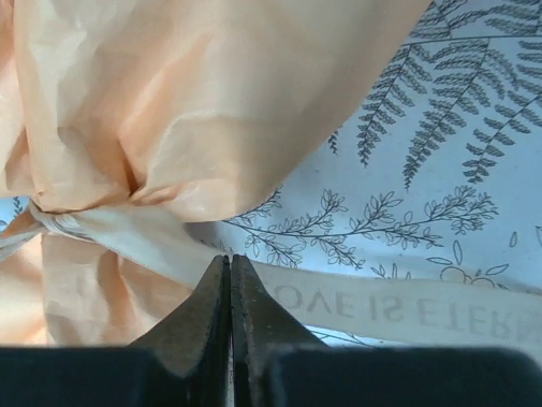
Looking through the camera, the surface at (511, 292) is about 7 inches away.
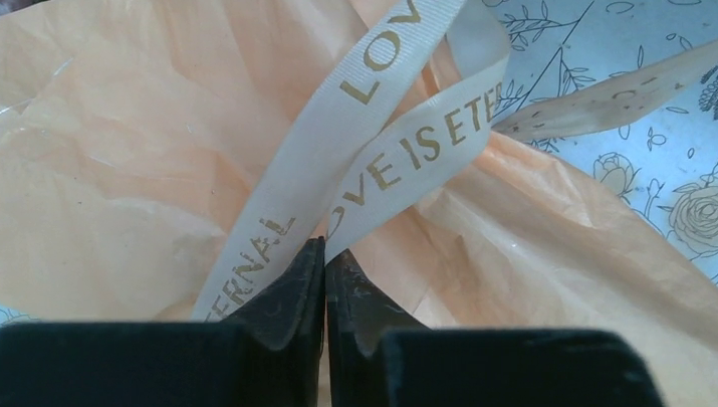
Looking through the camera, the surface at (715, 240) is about 7 inches away.
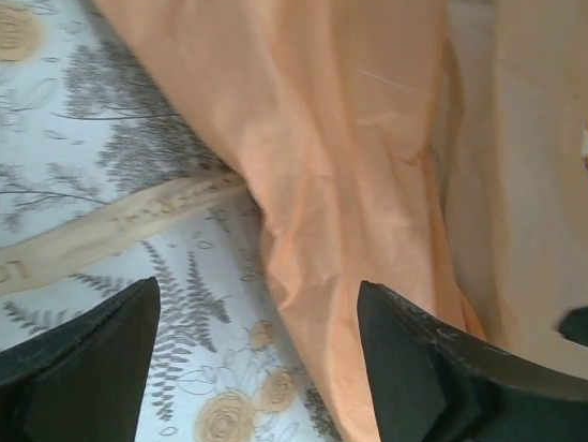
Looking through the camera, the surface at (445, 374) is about 3 inches away.
